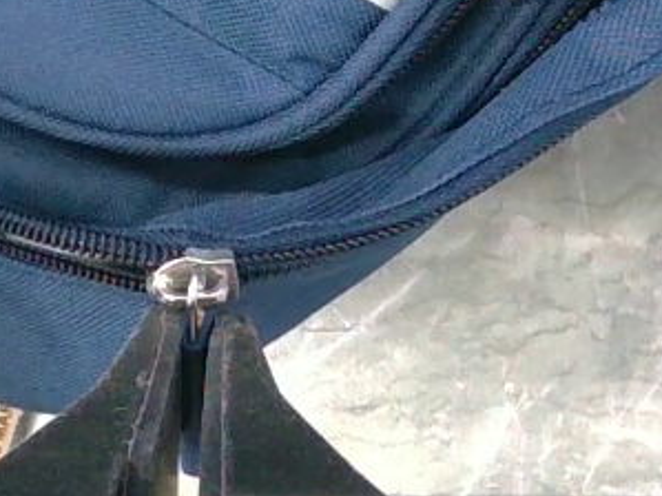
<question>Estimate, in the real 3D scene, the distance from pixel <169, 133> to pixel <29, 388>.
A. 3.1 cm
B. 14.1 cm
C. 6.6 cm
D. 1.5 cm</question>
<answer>C</answer>
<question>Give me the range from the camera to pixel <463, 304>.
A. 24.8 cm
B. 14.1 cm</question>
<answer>A</answer>
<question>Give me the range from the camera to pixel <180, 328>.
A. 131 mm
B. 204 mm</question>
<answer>A</answer>
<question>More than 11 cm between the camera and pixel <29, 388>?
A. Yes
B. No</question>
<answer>A</answer>
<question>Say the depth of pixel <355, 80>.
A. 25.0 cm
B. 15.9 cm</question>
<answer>B</answer>
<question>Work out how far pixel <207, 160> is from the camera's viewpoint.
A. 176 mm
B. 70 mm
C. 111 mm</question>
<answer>A</answer>
